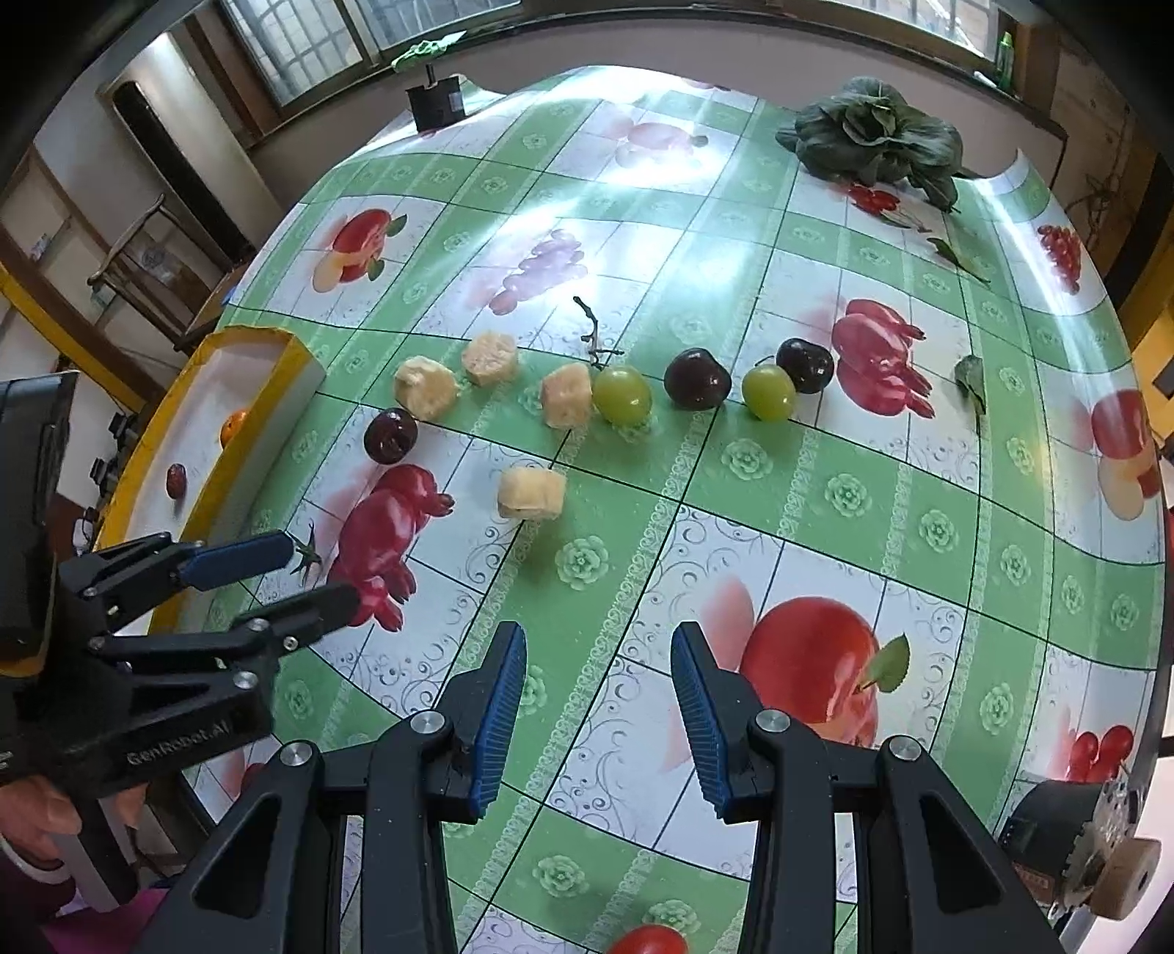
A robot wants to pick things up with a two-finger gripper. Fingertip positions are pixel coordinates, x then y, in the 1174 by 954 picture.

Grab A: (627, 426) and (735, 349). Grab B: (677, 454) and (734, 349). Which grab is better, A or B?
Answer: B

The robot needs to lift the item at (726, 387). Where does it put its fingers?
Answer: [[690, 341], [695, 452]]

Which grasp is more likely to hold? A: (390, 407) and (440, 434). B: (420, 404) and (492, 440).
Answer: A

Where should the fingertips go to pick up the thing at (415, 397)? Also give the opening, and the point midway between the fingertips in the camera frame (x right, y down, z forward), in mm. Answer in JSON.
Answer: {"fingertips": [[389, 402], [449, 427]], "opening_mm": 50, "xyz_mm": [-92, -57, 224]}

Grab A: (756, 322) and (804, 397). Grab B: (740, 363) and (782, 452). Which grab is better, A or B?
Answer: B

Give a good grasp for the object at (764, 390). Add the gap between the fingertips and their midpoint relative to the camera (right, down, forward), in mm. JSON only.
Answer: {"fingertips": [[749, 350], [775, 467]], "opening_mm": 67, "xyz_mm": [79, -54, 193]}

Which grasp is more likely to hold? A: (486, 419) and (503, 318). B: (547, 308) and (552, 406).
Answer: A

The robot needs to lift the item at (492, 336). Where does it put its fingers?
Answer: [[490, 418], [497, 320]]

